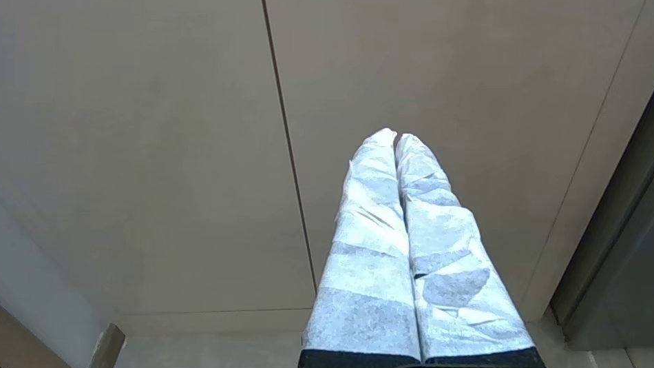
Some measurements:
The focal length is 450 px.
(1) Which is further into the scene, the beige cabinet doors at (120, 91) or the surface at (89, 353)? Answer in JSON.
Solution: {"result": "surface at (89, 353)"}
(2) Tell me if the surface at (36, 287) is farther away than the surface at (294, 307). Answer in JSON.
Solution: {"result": false}
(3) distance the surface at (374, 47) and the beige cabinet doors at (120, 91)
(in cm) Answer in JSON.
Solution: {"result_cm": 35.1}
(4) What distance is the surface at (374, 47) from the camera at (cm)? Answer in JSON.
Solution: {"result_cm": 57.0}
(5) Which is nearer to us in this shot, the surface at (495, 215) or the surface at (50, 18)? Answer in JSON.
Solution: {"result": "surface at (50, 18)"}
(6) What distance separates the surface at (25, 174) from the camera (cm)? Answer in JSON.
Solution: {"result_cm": 73.9}
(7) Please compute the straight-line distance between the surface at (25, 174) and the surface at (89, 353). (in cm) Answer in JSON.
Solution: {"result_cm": 48.6}
